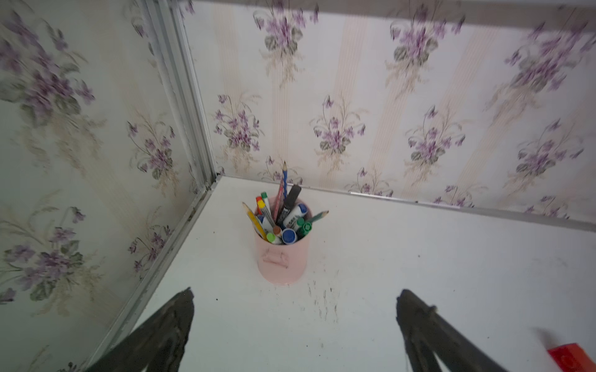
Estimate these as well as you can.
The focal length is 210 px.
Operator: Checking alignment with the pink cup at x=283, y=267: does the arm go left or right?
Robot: Hmm, left.
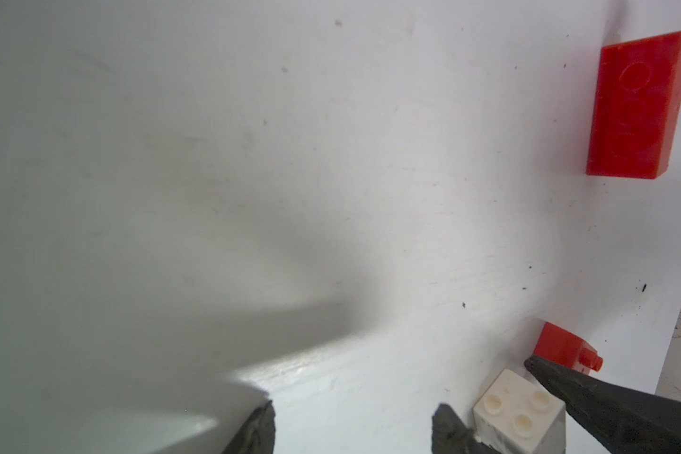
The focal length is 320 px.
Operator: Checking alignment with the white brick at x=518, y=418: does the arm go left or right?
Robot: Hmm, right.
